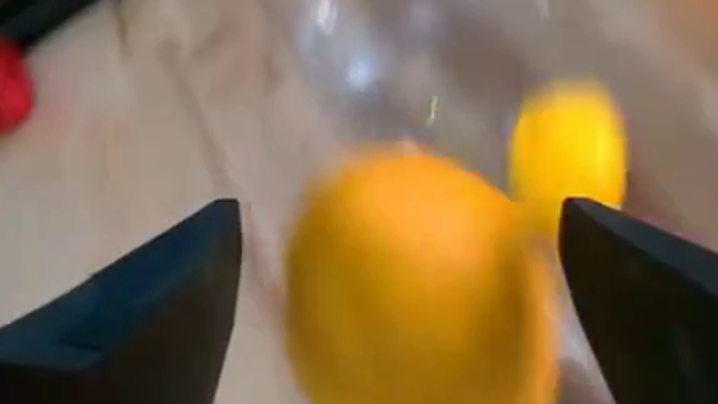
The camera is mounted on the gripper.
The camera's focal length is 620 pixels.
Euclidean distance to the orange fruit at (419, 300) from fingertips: 1.2 centimetres
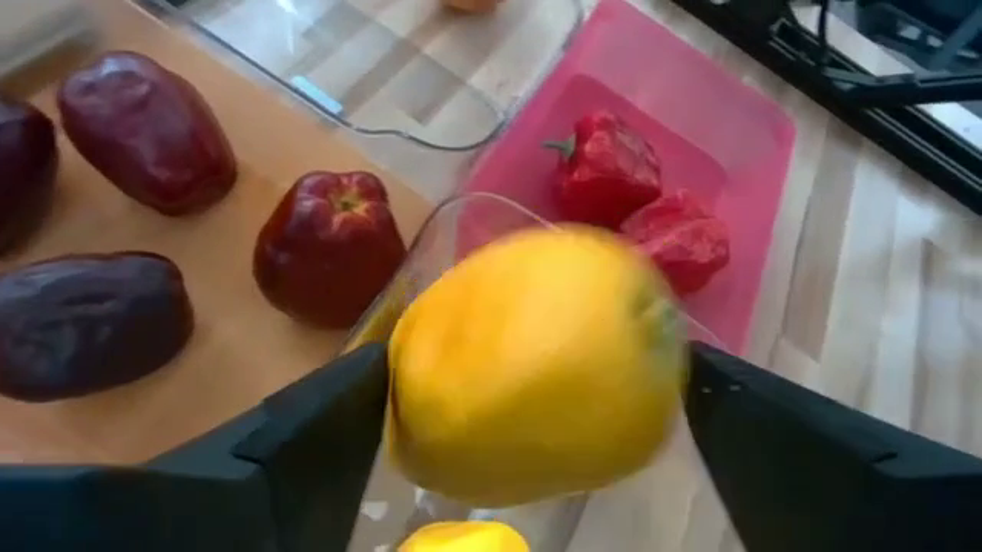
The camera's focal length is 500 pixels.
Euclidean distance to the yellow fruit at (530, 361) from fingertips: 2.5 centimetres
